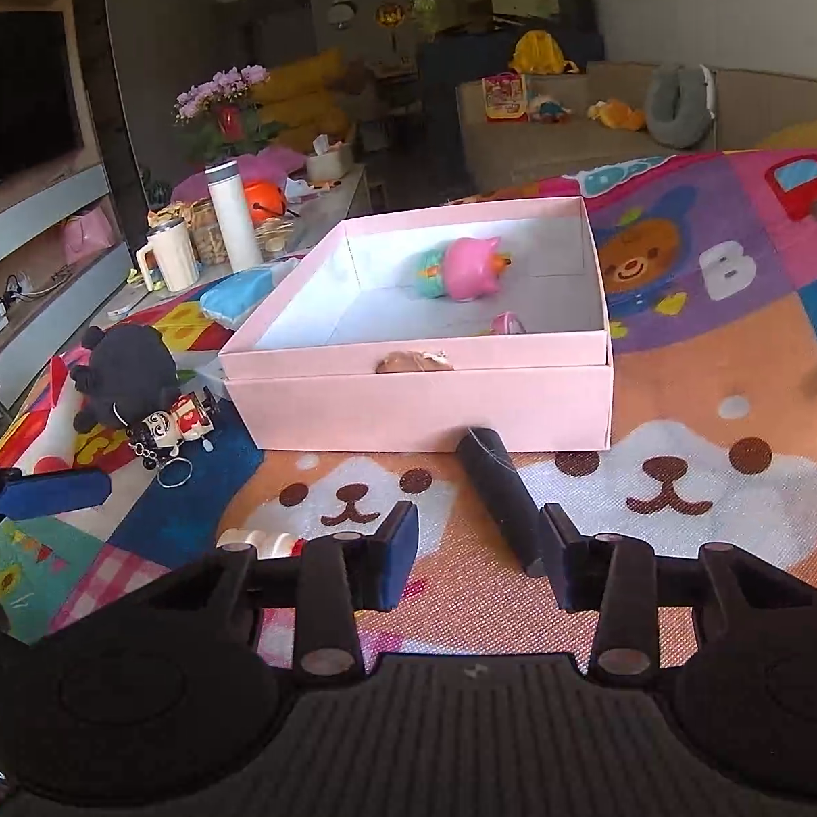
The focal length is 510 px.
Calculate the distance from the pink-and-teal toy located at (466, 269) to the black plush located at (128, 379). In mm, please. Leave out the unit.
252

Does the pink box or the pink-and-teal toy sit farther from the camera?
pink-and-teal toy

In this picture, how far from the camera is the black plush, in mm? Leave out the unit.
276

Tell me how long the pink-and-teal toy is, end to end. In mm, please. Leave out the unit.
68

